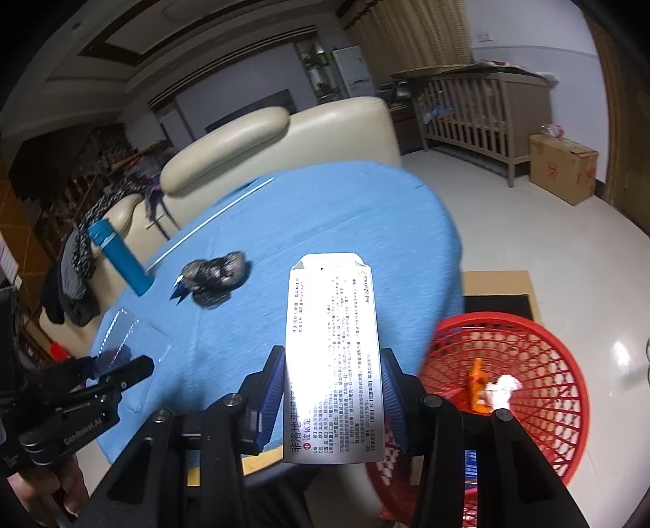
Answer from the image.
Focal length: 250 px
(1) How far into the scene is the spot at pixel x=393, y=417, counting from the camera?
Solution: 8.2 centimeters
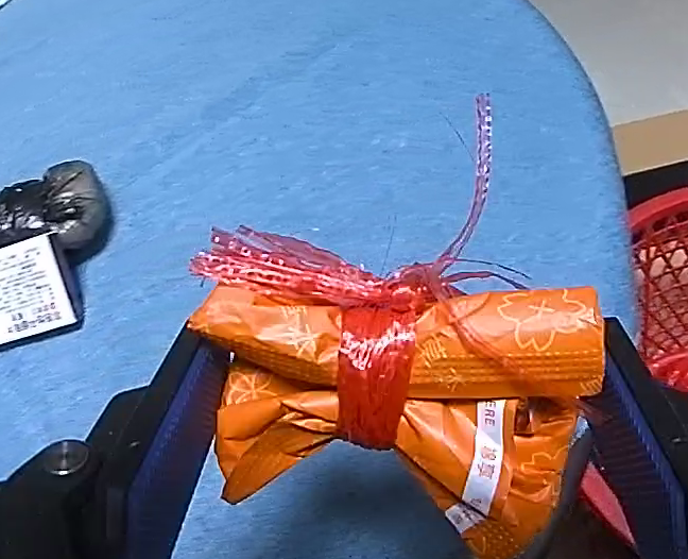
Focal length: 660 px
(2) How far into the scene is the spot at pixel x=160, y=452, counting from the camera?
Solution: 8.7 centimeters
